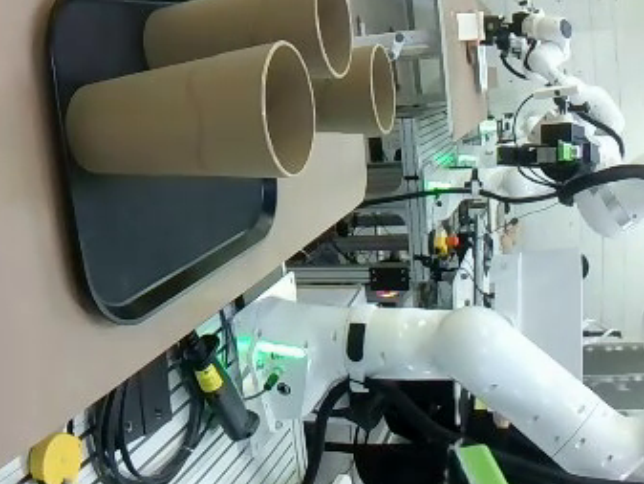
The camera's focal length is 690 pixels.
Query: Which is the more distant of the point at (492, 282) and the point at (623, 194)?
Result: The point at (492, 282)
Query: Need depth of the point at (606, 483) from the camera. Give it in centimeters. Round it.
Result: 88 cm
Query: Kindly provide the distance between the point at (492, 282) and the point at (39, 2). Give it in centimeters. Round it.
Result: 245 cm
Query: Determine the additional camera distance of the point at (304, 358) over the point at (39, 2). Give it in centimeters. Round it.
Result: 63 cm
